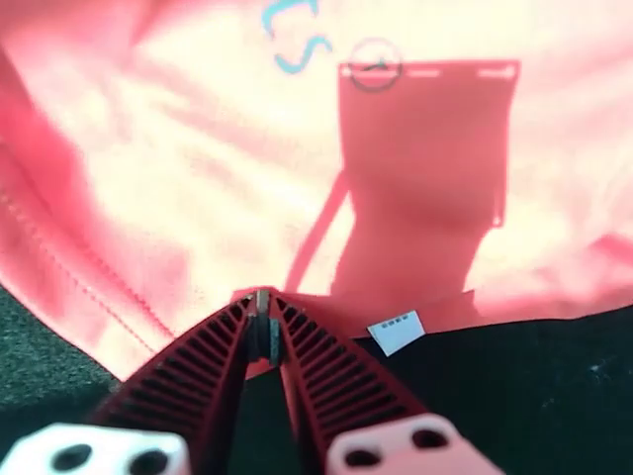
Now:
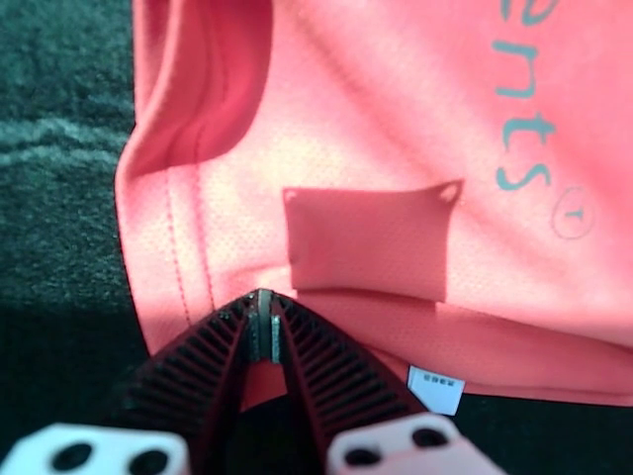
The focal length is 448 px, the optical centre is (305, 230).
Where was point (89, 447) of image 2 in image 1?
on the gripper
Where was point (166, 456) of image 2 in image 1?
on the gripper
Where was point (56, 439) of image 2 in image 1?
on the gripper
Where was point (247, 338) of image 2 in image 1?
on the gripper
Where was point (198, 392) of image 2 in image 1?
on the gripper
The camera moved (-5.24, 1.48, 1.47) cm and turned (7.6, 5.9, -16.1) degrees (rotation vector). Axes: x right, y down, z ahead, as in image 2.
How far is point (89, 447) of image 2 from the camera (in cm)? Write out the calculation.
In image 1: it moves with the camera, so can't triangulate
Depth ≈ 7.2 cm
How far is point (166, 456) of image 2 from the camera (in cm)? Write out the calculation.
In image 1: it moves with the camera, so can't triangulate
Depth ≈ 7.1 cm
